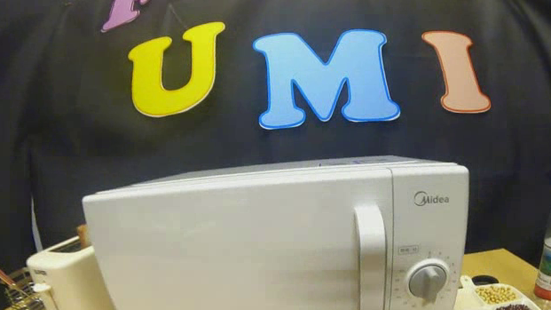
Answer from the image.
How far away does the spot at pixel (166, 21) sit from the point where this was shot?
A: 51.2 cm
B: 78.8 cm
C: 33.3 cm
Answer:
B
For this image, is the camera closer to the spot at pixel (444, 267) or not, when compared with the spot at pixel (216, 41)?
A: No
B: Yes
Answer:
B
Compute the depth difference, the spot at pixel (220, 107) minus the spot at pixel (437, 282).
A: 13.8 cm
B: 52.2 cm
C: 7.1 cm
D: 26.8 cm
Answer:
B
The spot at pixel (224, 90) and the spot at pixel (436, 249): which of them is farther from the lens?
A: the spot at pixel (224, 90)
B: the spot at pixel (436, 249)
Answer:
A
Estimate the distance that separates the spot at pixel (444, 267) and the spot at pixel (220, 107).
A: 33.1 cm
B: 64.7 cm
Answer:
B
